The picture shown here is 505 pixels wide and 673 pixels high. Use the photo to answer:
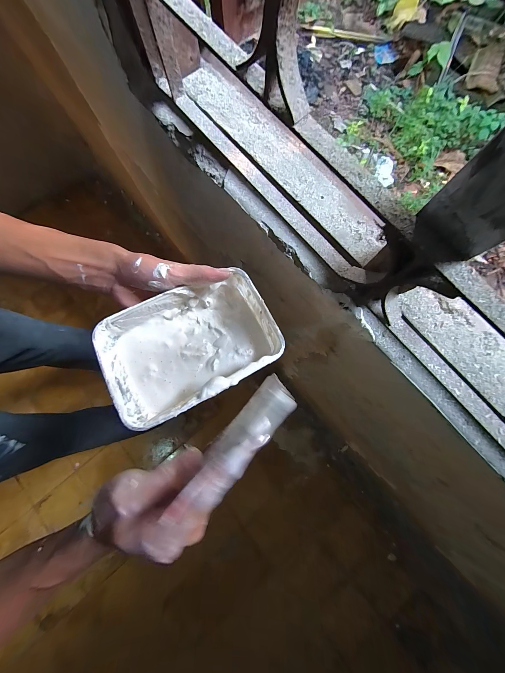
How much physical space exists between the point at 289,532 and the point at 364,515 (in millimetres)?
318

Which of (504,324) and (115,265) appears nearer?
(504,324)

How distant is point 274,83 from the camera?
7.04 inches

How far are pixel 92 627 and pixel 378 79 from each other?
10.769ft

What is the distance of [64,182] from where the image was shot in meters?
1.300

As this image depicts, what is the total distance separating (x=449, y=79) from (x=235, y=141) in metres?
2.066

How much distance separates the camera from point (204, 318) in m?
0.289

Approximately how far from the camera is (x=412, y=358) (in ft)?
0.924

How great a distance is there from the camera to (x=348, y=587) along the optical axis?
96.3cm

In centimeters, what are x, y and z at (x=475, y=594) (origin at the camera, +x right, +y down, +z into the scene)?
(76.5, 88.6, 83.2)

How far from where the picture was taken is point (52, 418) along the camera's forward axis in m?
0.569

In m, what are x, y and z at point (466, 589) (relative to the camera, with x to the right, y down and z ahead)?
(0.746, 0.880, 0.846)

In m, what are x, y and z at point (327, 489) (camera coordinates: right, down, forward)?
(0.331, 0.675, 1.068)

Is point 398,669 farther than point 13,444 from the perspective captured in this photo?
Yes

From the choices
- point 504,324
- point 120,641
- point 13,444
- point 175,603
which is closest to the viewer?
point 504,324

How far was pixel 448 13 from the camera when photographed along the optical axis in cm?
149.8

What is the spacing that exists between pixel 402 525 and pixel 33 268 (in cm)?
133.5

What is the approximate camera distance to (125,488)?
16.7 cm

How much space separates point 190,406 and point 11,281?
1.381 meters

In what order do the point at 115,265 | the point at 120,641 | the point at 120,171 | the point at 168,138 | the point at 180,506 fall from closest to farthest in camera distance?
the point at 180,506, the point at 115,265, the point at 168,138, the point at 120,641, the point at 120,171

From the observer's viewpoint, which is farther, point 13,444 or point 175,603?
point 175,603

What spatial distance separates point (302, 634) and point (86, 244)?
1.429 m

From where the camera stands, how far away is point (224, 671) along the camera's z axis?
2.772ft
